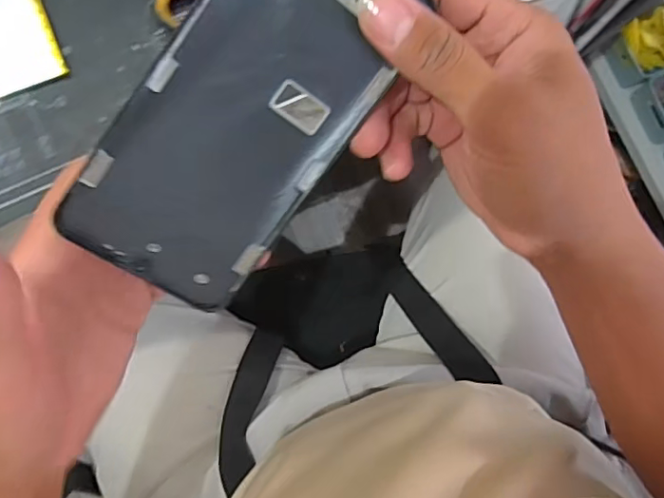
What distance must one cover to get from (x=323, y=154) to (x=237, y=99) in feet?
0.126

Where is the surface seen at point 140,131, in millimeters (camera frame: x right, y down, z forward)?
(-69, -44, 203)

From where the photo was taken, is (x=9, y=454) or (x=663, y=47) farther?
(x=663, y=47)

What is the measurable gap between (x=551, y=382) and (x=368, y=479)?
216 mm

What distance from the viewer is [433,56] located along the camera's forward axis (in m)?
0.183

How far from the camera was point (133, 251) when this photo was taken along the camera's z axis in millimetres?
219

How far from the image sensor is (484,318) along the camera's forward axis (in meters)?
0.484

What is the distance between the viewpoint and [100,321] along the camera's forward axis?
0.871 ft

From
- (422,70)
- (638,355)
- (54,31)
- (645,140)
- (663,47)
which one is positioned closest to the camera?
(422,70)

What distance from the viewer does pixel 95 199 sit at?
0.209 meters

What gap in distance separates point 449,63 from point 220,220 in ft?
0.349

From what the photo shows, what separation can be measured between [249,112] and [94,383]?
15.3cm

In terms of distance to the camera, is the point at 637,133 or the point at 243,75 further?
the point at 637,133

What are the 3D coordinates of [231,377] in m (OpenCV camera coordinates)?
(-0.087, 0.112, 0.508)

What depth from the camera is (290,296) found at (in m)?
0.631

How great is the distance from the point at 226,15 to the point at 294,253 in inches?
36.51

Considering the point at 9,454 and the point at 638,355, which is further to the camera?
the point at 638,355

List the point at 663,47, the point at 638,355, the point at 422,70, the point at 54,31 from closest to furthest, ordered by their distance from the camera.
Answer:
the point at 422,70
the point at 638,355
the point at 54,31
the point at 663,47

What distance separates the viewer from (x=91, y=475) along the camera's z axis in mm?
506

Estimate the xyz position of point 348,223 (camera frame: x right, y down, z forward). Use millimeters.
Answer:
(37, -55, 1112)

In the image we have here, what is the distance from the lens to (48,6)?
13.17 inches

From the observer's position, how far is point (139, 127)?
20.3 cm

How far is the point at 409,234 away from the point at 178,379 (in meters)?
0.272
